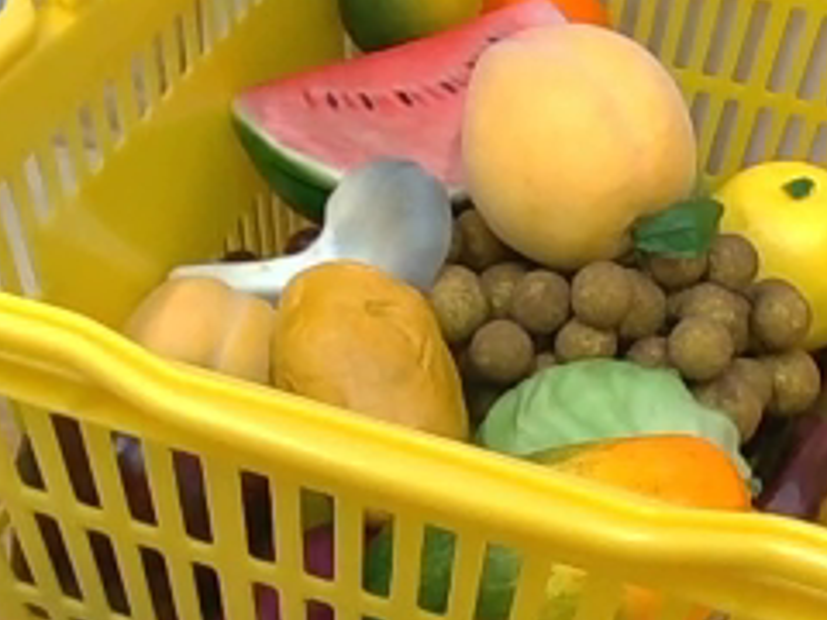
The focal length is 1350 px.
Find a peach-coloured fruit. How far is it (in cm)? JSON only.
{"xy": [577, 146], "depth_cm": 43.3}
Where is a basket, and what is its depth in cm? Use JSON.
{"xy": [425, 490], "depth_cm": 27.4}
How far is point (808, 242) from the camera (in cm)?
54.0
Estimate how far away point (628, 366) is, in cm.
42.1
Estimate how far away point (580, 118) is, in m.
0.434
